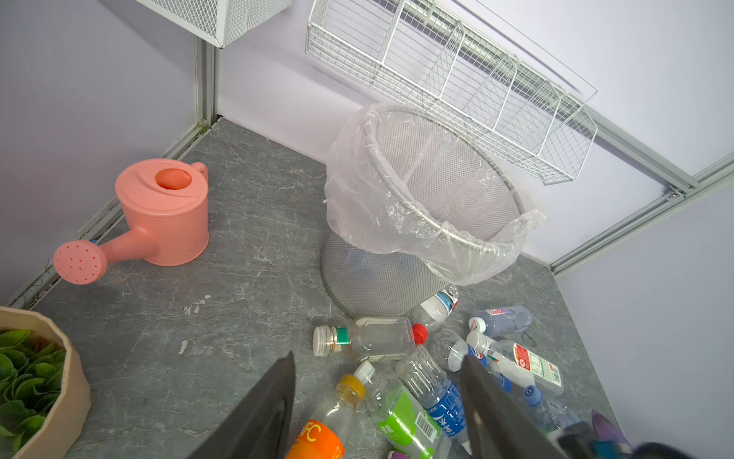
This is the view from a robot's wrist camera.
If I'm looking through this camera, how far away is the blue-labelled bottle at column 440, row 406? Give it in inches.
15.8 inches
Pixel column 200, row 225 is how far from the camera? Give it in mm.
381 millimetres
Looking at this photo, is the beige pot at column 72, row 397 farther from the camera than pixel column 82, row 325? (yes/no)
No
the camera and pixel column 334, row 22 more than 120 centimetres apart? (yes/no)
No
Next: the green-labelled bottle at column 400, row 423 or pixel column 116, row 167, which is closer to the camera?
The green-labelled bottle at column 400, row 423
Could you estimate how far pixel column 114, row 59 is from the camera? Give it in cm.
36.2 centimetres
